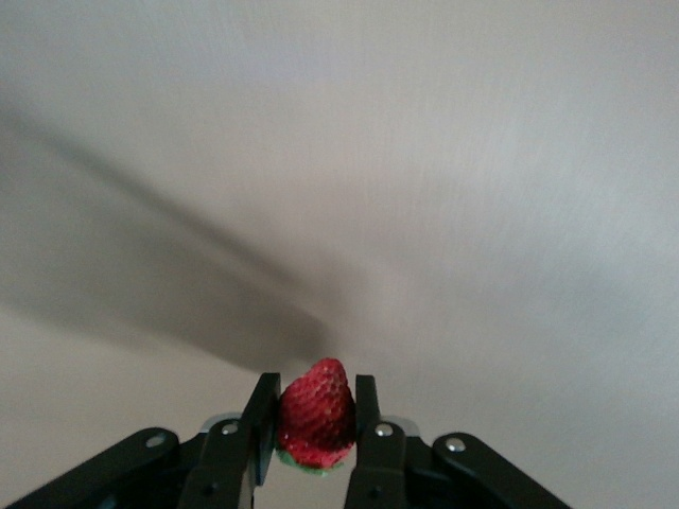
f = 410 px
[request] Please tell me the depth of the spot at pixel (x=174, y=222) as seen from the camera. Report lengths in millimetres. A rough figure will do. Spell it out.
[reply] One hundred fifty-three millimetres.
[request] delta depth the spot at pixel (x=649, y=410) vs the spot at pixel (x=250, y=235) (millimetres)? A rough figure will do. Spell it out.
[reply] Thirty-four millimetres.
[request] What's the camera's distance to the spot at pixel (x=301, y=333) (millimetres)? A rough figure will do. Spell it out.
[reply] One hundred seventy-one millimetres.
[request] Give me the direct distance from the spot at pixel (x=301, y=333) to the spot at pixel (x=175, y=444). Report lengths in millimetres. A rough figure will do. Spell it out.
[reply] Sixty-nine millimetres.
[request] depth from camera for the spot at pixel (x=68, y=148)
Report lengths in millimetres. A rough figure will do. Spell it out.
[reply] One hundred forty-three millimetres.
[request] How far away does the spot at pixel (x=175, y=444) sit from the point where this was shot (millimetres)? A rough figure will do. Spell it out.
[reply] One hundred twelve millimetres.
